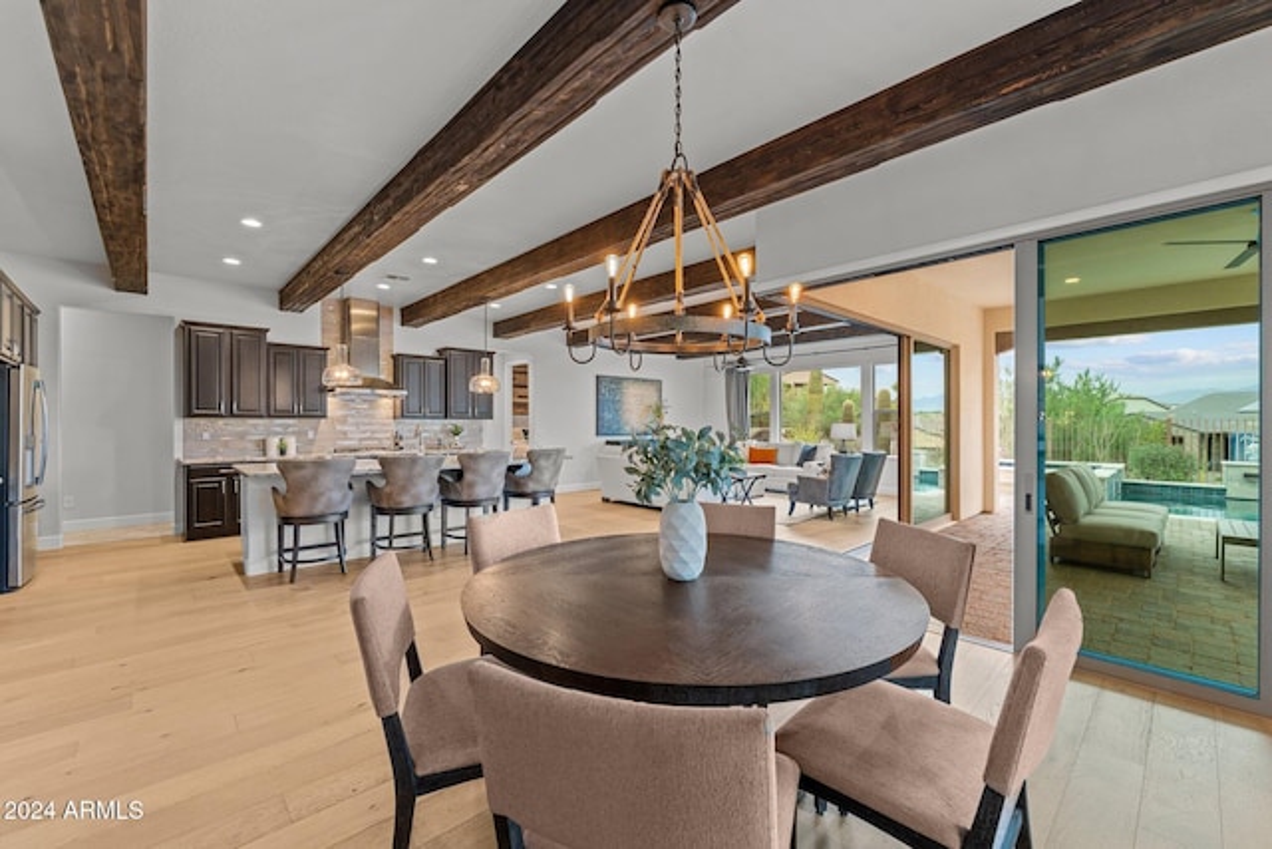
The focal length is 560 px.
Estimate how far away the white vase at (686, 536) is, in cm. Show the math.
Edge pixels: (683, 501), (683, 582)
True size ≈ 25.9 cm
Size in pixels = 582 − 501 = 81 px
Distance from the camera = focal length × true size / size in pixels = 560 × 25.9 / 81 = 179.1 cm
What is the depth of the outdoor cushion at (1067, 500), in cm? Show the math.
Edge pixels: (1065, 469), (1065, 524)
True size ≈ 29.3 cm
Size in pixels = 524 − 469 = 55 px
Distance from the camera = focal length × true size / size in pixels = 560 × 29.3 / 55 = 298.3 cm
